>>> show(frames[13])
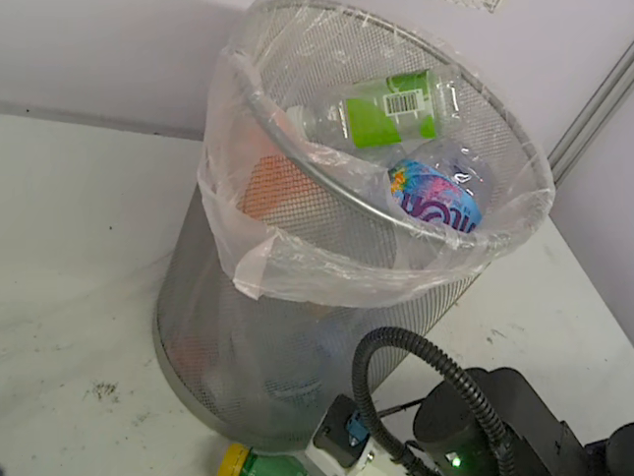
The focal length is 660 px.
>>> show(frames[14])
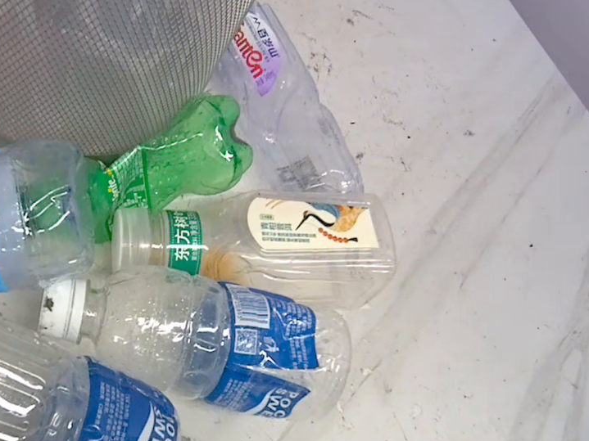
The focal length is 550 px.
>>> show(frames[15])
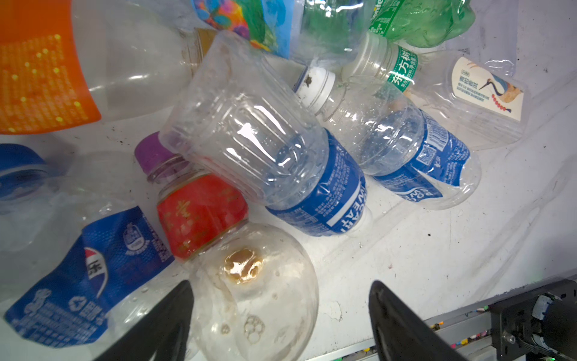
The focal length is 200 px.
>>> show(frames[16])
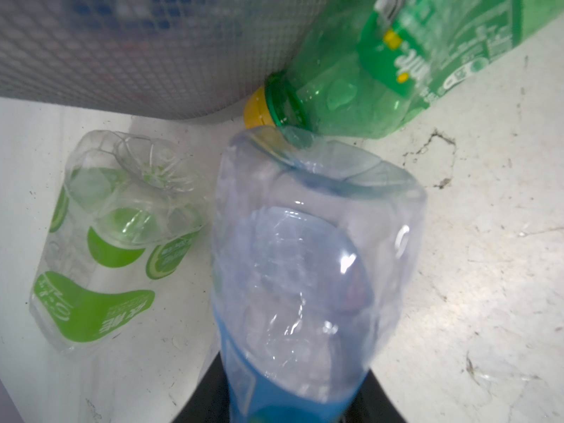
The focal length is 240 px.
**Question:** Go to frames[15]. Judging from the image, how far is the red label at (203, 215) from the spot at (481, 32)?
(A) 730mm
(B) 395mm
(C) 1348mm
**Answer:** (B)

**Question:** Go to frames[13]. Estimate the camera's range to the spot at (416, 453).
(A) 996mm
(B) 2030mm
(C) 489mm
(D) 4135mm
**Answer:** (C)

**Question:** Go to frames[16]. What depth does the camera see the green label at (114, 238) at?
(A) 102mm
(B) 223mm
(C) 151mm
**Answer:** (A)

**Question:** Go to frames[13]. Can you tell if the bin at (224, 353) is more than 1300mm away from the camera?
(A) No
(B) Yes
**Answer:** (A)

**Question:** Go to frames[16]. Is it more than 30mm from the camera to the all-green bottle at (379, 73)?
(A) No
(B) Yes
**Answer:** (B)

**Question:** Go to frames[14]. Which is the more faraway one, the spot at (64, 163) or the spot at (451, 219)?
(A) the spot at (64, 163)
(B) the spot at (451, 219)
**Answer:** (B)

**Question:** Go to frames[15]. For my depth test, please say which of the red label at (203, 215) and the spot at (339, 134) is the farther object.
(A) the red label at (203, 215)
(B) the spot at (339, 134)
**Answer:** (B)

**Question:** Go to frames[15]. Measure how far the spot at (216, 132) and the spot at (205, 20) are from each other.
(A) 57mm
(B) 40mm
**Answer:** (A)

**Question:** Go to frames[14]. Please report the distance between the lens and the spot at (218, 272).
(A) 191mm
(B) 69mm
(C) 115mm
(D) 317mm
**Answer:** (D)

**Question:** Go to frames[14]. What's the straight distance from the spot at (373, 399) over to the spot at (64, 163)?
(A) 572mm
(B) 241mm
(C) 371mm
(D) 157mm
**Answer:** (B)

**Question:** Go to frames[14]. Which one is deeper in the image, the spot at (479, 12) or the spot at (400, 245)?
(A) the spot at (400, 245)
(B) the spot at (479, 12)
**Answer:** (B)

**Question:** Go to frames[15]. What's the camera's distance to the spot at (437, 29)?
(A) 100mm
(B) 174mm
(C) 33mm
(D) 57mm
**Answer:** (B)

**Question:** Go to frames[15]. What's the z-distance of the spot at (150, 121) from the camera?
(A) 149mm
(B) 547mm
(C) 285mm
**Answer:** (A)

